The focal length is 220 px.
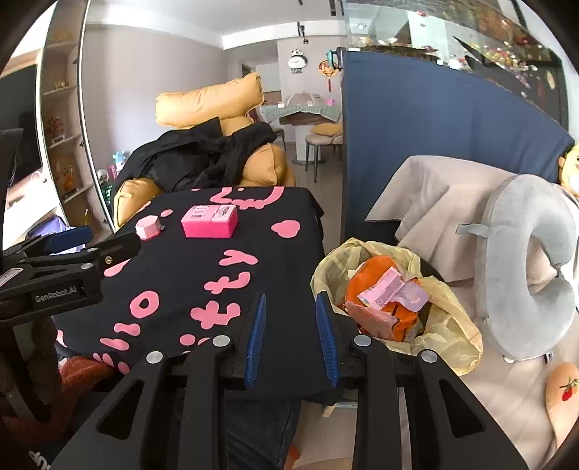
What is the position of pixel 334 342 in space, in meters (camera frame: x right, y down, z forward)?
(0.018, 0.039, 0.081)

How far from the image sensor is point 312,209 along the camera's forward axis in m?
0.585

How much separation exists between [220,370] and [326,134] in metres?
2.388

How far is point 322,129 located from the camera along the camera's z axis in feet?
7.120

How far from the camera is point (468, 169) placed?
0.325 m

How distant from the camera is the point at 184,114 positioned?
1.010 meters

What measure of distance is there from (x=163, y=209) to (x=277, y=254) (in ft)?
1.395

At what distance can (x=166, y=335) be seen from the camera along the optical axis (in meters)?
0.258

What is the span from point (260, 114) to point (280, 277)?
360.7 cm

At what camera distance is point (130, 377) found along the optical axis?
52mm

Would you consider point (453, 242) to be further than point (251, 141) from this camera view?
No

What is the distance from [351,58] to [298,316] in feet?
1.859

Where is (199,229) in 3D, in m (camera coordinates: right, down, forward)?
(-0.193, -0.030, 0.451)

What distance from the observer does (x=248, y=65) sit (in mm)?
4344

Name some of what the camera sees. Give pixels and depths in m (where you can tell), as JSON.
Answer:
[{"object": "beige cloth", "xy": [434, 195], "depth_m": 0.330}, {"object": "yellow trash bag", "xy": [452, 325], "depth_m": 0.223}, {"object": "grey neck pillow", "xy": [524, 260]}, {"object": "blue partition", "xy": [415, 144], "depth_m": 0.473}, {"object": "orange packet", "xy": [376, 274], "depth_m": 0.339}]

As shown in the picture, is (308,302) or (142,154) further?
(142,154)

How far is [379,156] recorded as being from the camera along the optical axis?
20.32 inches

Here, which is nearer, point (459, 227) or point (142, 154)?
point (459, 227)
